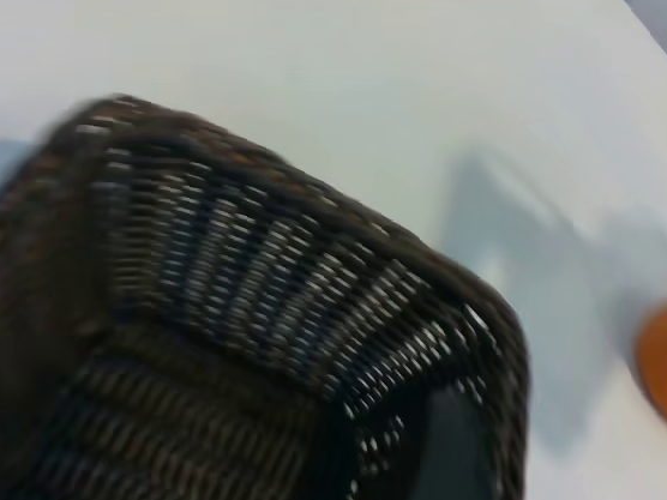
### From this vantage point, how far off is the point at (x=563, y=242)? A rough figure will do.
34 cm.

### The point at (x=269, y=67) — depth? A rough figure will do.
32 cm.

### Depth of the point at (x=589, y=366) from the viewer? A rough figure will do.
31 cm.

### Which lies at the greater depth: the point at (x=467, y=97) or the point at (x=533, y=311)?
The point at (x=467, y=97).

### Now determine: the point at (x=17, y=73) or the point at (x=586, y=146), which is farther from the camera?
The point at (x=586, y=146).

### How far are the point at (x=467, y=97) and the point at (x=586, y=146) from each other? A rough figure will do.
9 cm.

